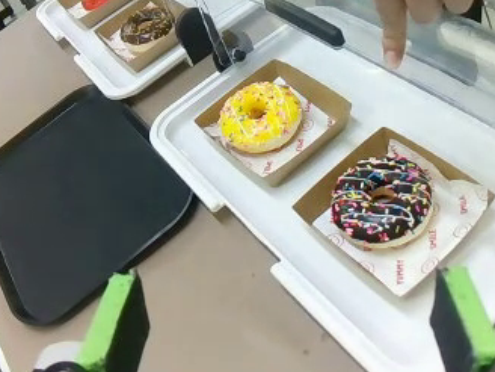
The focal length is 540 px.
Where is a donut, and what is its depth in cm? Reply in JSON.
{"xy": [382, 194], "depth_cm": 48.1}
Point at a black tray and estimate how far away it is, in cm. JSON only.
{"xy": [77, 197], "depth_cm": 65.3}
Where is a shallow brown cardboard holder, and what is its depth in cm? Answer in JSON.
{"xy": [316, 91], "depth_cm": 61.8}
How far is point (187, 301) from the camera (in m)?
0.507
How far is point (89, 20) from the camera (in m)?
0.930
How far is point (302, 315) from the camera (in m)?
0.464
